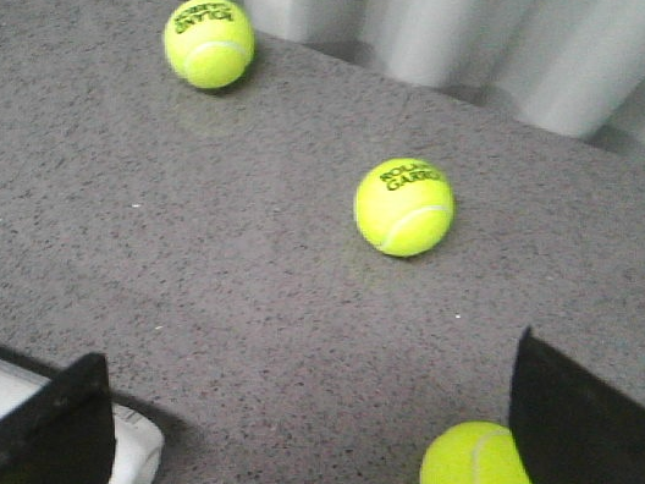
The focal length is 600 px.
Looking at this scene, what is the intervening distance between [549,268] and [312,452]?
22.3cm

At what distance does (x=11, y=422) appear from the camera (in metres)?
0.087

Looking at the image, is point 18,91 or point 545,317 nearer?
point 545,317

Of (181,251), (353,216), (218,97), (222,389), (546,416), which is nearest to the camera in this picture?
(546,416)

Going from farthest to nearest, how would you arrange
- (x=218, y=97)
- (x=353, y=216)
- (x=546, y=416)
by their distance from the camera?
(x=218, y=97) → (x=353, y=216) → (x=546, y=416)

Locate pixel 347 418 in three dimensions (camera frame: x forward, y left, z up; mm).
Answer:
(386, -16, -112)

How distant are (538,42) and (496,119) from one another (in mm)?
67

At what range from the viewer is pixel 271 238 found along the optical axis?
43.8 cm

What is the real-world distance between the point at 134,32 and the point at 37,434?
0.490 metres

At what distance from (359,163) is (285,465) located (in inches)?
9.12

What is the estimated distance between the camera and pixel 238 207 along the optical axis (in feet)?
1.465

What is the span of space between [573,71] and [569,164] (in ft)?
0.246

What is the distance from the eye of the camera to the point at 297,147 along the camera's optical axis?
0.478m

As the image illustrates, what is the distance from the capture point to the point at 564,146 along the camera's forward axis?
51.5 cm

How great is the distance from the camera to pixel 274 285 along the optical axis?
42.1cm

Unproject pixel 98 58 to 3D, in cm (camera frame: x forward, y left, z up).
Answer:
(49.5, 18.7, 15.4)

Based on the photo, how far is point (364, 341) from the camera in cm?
41.1

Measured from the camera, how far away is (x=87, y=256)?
0.413 metres

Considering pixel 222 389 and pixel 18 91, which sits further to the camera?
pixel 18 91

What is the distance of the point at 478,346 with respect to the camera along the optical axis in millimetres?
420

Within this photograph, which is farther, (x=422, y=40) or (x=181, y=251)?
(x=422, y=40)

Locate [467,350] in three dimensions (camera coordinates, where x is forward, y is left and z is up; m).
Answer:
(0.418, -0.099, -0.074)

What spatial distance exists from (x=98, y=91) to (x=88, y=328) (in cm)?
20.1
